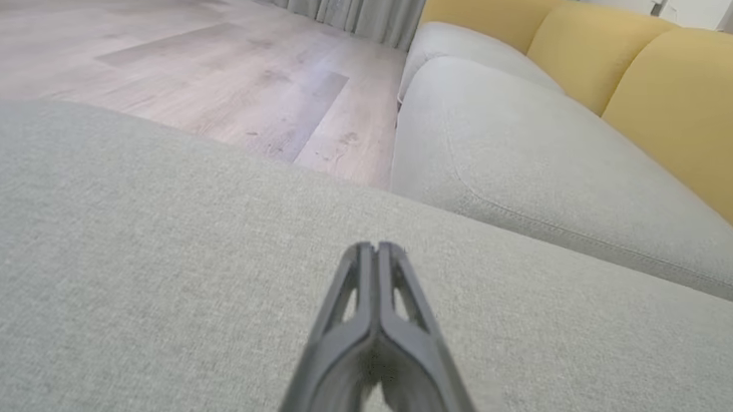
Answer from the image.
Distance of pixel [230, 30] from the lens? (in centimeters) Approx. 239.0 cm.
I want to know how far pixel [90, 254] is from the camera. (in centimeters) Approx. 24.6 cm.
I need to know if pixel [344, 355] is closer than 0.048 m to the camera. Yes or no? No.
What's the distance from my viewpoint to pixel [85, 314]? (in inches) Approx. 8.3 in.
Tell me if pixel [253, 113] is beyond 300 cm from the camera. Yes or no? No.
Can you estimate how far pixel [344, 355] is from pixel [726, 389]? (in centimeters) Approx. 33.7 cm.
